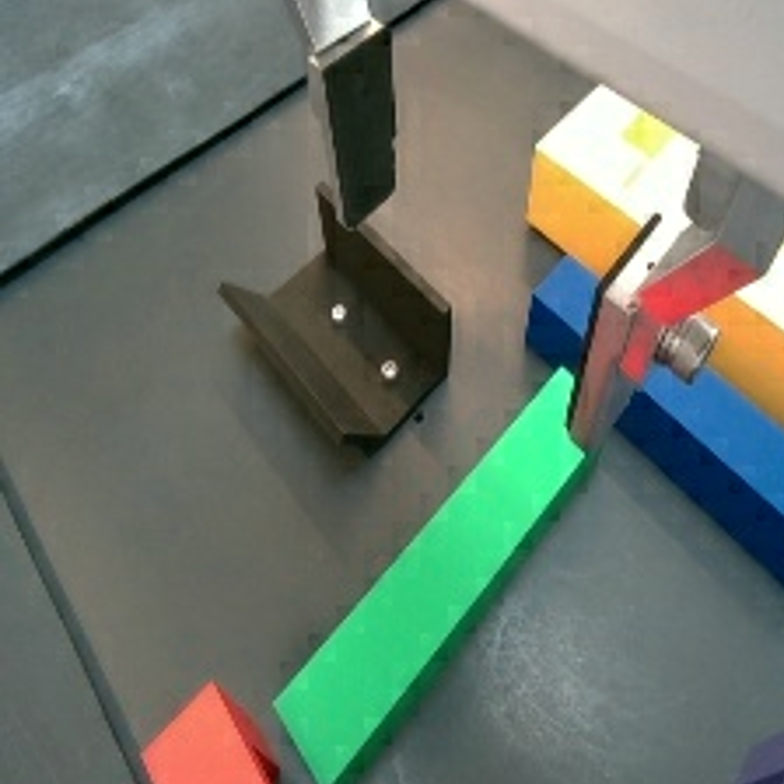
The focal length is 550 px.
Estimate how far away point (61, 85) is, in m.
0.398
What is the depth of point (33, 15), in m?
0.387
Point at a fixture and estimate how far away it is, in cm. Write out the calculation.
Location: (351, 341)
Edges: (294, 277), (423, 405)
Apparent span = sqrt((423 - 294)^2 + (405 - 277)^2) = 182 px
Actual span: about 11.9 cm
Distance = focal length * actual span / apparent span = 550 * 11.9 / 182 = 36.0 cm
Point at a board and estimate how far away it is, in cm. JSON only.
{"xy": [614, 173], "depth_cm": 35.9}
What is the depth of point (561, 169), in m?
0.365
